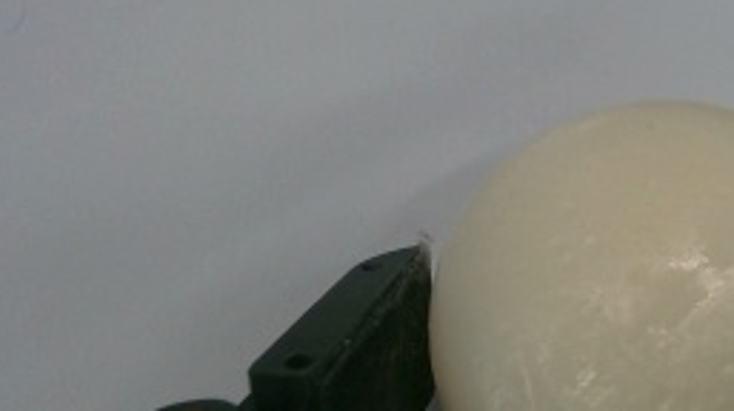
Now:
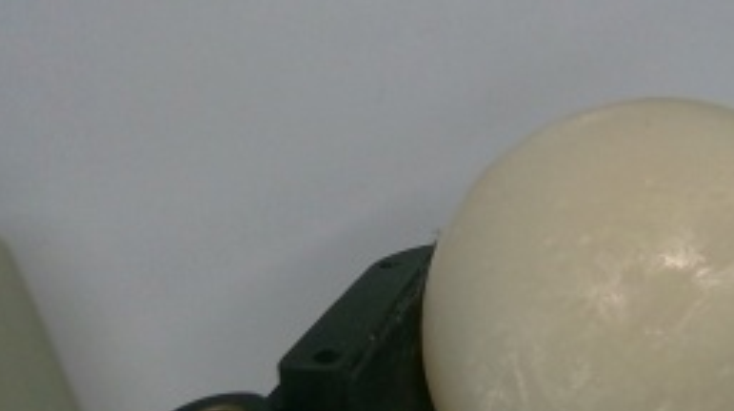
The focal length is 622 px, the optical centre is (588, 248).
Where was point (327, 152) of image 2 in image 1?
out of view
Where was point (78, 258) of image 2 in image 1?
out of view
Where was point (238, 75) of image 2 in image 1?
out of view
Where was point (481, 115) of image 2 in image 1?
[181, 56]
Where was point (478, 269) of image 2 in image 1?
moved
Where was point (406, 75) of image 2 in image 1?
out of view
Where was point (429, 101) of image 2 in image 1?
[102, 35]
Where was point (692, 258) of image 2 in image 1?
moved
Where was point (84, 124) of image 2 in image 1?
out of view
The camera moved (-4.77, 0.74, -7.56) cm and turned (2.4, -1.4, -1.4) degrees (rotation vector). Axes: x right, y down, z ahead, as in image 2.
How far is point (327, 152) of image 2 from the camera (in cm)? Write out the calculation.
Same point in image 1: out of view, so can't triangulate
Estimated depth: about 20.4 cm
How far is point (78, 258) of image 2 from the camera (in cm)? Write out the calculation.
Same point in image 1: out of view, so can't triangulate
Estimated depth: about 18.2 cm
